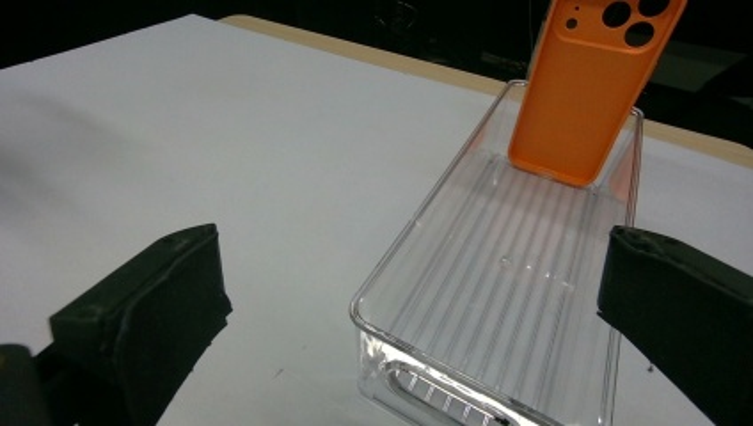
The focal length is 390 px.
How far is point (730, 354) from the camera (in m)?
0.063
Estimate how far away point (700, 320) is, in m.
0.068
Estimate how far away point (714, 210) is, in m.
0.318
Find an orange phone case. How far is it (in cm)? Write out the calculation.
Position in the image: (604, 36)
Edges: (536, 51), (635, 100)
Size in the image = sqrt((635 - 536)^2 + (100 - 51)^2) = 110 px
Physical size: about 7.9 cm
Distance from the camera = focal length * physical size / size in the image = 390 * 7.9 / 110 = 28.0 cm
